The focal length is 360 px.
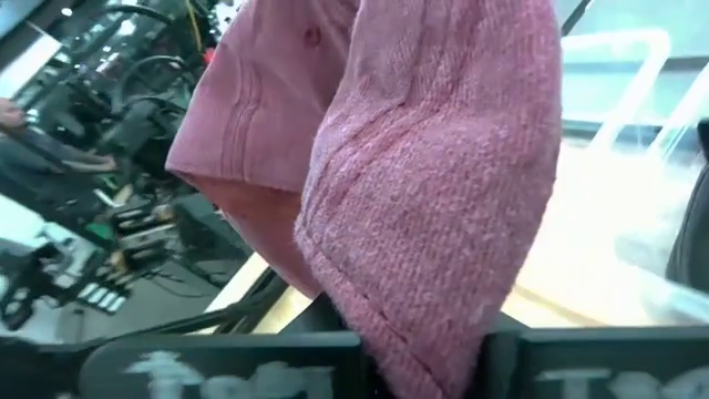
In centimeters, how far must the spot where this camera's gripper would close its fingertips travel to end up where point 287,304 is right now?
58.9

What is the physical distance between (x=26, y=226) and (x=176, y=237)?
1.957m

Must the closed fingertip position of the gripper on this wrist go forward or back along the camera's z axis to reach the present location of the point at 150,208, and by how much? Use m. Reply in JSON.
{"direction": "forward", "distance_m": 0.191}

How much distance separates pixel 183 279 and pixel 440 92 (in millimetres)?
1894

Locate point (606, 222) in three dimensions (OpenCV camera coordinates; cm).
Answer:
(29.1, 2.7, 41.0)

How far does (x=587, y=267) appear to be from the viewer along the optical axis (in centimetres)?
39.5

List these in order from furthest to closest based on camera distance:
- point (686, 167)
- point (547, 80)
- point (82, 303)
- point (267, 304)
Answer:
point (82, 303), point (267, 304), point (686, 167), point (547, 80)

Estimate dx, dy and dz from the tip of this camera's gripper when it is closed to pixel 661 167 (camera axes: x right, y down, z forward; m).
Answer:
(0.228, -0.042, 0.167)

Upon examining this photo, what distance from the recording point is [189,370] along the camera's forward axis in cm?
3.5

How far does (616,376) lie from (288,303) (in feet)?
2.169

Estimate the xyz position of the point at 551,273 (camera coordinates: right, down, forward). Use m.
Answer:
(0.229, 0.087, 0.416)

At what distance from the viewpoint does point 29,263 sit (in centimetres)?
148.8

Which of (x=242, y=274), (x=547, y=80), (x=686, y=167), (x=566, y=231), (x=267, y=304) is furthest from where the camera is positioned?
(x=242, y=274)

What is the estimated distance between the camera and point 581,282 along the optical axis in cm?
39.1

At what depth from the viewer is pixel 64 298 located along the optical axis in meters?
1.469

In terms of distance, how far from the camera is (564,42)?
0.422 metres

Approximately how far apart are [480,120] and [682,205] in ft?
1.101

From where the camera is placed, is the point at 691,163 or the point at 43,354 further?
the point at 43,354

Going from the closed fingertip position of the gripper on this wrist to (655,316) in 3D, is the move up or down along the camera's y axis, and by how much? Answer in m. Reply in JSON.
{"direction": "down", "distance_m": 0.092}

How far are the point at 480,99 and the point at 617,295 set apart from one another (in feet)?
1.301

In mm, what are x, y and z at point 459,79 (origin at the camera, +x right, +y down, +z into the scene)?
(22, -25, 76)

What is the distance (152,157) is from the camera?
1.117 feet

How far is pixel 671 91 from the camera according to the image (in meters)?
0.384

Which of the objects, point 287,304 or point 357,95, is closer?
point 357,95

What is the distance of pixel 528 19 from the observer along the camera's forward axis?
69 millimetres
